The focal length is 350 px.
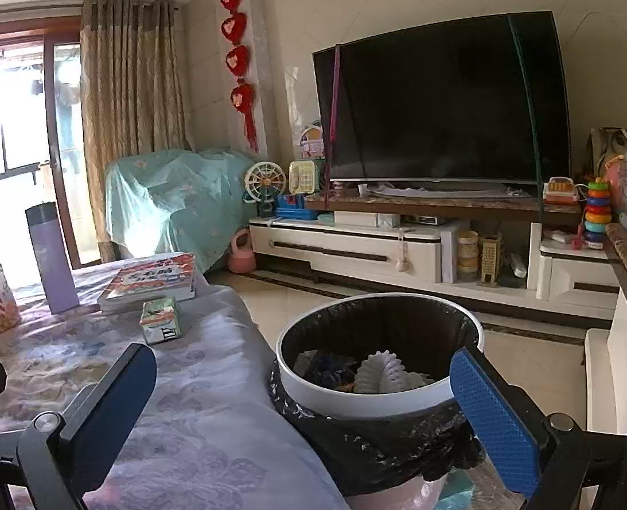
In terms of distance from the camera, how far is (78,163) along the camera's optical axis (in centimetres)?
218.8

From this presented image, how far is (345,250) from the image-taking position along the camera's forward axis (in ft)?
5.406

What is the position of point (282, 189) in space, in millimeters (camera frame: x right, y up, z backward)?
(-181, 386, -2050)

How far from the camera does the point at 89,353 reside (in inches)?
14.73

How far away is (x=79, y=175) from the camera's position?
7.265ft

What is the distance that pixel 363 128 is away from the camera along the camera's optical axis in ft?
5.264

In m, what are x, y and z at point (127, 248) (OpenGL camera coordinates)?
(-1.239, 0.037, -2.131)

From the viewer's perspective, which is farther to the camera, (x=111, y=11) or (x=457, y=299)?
(x=111, y=11)

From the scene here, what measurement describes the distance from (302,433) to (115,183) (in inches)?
94.24

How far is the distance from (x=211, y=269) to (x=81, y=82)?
1.718 meters

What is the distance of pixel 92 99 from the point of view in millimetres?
2004

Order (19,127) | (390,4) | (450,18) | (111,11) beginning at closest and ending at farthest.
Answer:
1. (450,18)
2. (390,4)
3. (111,11)
4. (19,127)

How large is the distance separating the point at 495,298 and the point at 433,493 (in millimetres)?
1051

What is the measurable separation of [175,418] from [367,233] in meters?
1.350

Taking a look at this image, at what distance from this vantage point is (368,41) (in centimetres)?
142.9

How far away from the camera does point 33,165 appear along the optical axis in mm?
2723

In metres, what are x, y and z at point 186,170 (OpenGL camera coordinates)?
(-0.810, 0.536, -2.117)

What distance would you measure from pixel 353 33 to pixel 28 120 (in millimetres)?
3214

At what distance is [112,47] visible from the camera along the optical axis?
2007 mm

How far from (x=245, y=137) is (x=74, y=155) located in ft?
4.483

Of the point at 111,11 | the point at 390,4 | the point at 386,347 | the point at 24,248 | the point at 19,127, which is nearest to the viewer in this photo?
the point at 386,347

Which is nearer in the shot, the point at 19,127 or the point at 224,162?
the point at 224,162

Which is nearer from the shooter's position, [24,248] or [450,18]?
[450,18]
